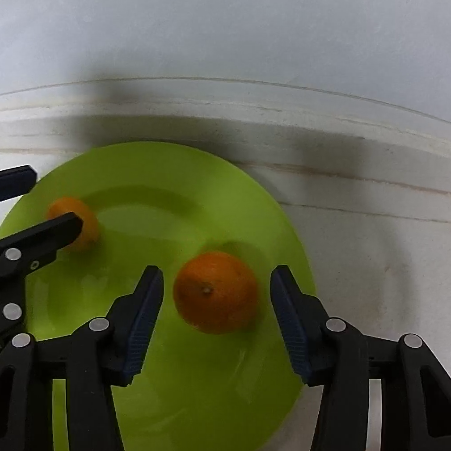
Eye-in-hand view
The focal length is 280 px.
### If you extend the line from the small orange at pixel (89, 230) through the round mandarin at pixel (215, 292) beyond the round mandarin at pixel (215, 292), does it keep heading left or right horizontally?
Right

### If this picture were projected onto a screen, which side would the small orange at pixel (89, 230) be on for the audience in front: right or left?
Left

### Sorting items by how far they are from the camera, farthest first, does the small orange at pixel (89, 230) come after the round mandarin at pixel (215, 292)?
No

